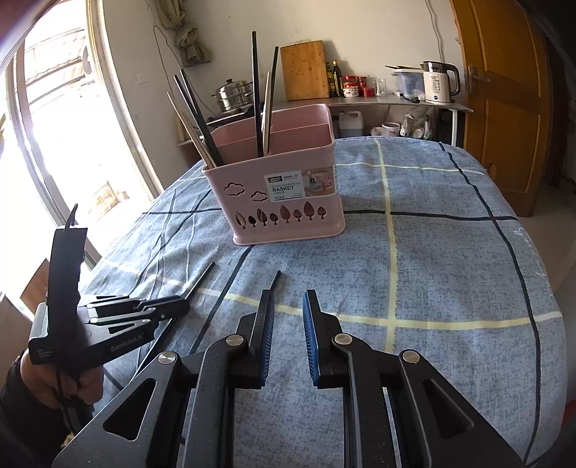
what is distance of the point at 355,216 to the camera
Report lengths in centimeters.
Seen from the camera, the point at 355,216 lies at a depth of 27.4cm.

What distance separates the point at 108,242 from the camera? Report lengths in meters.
Seen from the camera, the point at 108,242 lies at a depth of 1.998m.

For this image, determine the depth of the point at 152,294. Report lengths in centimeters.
The point at 152,294 appears at a camera distance of 24.5cm.

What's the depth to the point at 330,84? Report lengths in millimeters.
Measured from the camera, the point at 330,84 is 1170mm away.

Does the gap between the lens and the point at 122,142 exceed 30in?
Yes

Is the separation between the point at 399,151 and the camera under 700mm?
Yes

